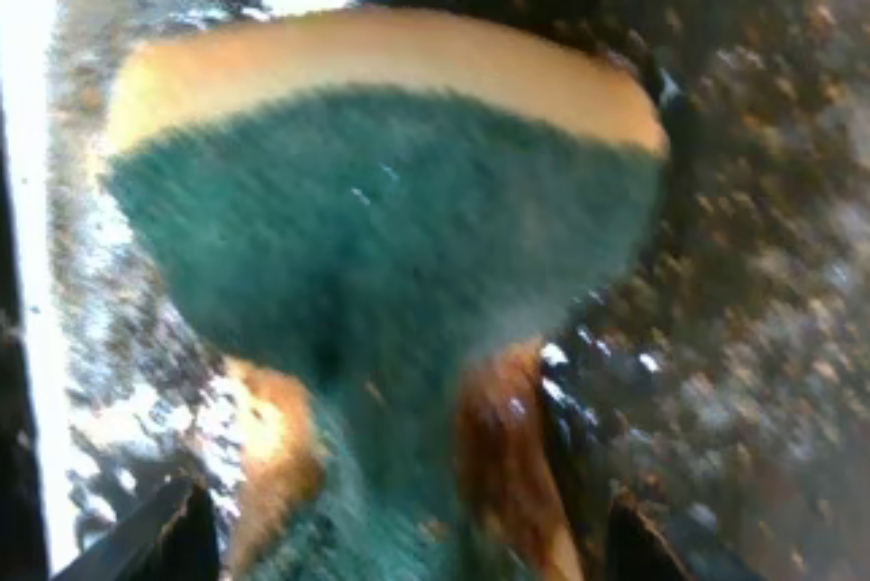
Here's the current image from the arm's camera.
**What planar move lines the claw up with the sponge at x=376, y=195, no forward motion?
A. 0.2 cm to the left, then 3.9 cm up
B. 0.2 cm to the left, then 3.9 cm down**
A

